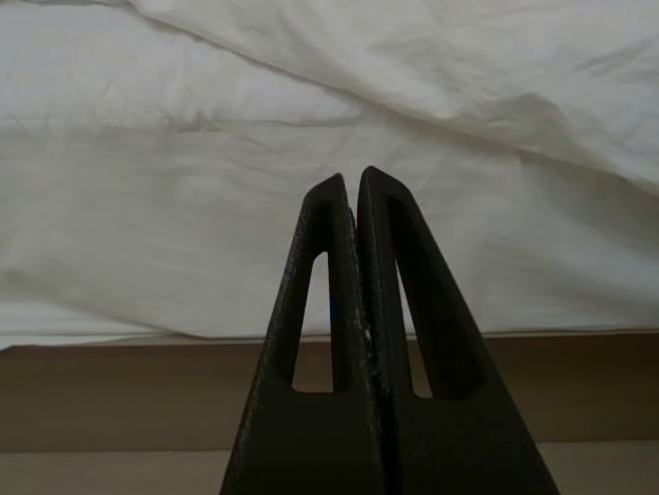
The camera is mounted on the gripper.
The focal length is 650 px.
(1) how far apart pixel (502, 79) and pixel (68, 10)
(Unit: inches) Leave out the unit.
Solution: 13.9
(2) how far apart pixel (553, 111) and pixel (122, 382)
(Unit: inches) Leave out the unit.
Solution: 21.2
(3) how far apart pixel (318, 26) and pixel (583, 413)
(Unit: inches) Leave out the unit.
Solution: 23.0
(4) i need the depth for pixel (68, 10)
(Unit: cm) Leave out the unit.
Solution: 52.6
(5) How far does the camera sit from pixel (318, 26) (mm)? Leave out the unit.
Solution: 477
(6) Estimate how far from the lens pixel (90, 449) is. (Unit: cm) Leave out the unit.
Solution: 83.7
